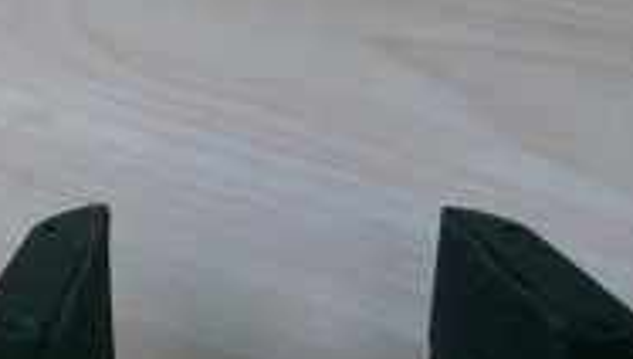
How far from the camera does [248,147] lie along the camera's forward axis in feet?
0.459

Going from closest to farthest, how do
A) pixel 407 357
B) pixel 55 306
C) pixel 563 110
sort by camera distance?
pixel 55 306 < pixel 407 357 < pixel 563 110

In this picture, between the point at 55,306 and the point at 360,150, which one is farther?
the point at 360,150

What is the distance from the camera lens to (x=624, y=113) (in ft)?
0.473

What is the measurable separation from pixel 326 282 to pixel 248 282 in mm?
13

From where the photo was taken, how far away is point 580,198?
0.136 meters

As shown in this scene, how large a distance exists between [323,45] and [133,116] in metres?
0.041

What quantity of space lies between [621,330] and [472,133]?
0.073 meters

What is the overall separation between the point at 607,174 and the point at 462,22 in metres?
0.041

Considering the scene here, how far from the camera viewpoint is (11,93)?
14.6 centimetres

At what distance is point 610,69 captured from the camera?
14.9 cm

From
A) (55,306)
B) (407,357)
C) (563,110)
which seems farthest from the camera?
(563,110)

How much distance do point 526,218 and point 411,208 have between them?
0.020 metres

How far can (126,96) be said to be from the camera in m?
0.146

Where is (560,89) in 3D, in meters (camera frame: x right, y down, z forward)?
(0.045, -0.017, 0.147)

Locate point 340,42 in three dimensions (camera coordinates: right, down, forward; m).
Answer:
(0.004, -0.028, 0.152)

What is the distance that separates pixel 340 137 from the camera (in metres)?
0.141

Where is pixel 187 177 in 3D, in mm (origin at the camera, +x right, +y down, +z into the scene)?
(-24, 0, 137)

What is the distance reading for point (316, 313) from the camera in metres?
0.124

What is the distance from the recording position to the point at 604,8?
6.14 inches

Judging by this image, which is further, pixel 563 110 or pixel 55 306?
pixel 563 110

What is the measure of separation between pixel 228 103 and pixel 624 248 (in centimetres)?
7.5

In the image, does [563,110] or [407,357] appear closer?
[407,357]
